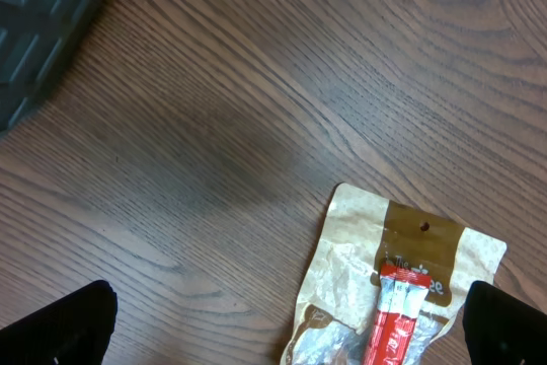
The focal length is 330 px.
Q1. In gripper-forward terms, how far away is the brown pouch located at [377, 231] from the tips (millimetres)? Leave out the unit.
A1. 138

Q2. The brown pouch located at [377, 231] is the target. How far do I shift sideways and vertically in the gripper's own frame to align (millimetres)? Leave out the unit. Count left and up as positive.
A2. [-71, -70]

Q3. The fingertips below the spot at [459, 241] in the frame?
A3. yes

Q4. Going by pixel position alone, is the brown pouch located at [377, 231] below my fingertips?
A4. no

